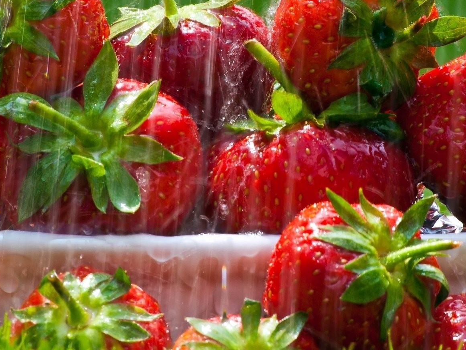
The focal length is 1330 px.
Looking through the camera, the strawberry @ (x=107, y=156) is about 10.0 in away.
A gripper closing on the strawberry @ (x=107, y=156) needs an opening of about 1.4 in.
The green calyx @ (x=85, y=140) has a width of 1.1 in.
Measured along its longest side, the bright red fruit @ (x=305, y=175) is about 1.5 in.
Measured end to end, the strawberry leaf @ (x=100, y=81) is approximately 0.6 in.
